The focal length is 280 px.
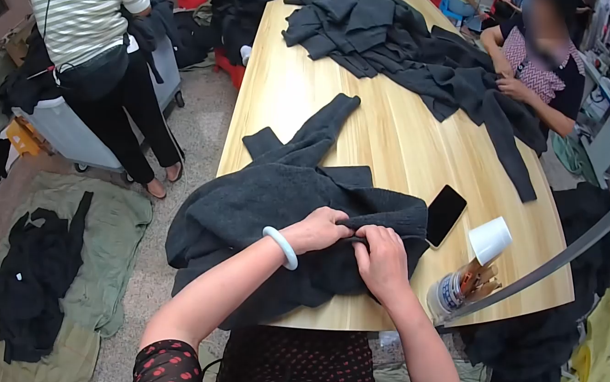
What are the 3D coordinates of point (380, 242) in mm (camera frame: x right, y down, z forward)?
(108, 71, 386)

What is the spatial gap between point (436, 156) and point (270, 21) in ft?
2.848

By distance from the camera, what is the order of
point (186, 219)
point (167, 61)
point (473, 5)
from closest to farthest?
point (186, 219) < point (167, 61) < point (473, 5)

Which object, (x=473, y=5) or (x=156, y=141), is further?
(x=473, y=5)

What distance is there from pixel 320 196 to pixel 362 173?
140 mm

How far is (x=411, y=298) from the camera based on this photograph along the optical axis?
1.176ft

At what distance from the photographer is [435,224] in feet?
1.888

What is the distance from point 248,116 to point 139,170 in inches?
32.79

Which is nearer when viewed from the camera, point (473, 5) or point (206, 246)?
point (206, 246)

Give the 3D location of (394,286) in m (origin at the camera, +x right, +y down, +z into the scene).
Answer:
(0.128, 0.129, 0.365)

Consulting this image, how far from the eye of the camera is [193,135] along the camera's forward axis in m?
1.631

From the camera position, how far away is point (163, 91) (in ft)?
5.022

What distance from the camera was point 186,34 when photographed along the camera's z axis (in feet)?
6.129

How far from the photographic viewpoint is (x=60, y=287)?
3.156 feet

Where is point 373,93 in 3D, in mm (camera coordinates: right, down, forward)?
(211, -286, 796)

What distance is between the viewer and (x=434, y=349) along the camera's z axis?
1.059 feet

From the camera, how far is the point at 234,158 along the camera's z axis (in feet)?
2.177

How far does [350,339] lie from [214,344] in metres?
0.709

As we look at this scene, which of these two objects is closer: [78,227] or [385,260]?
[385,260]

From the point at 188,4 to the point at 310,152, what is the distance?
3265 millimetres

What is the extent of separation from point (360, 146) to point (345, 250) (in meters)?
0.332

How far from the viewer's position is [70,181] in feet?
4.631

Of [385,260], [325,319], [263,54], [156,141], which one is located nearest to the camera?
[385,260]
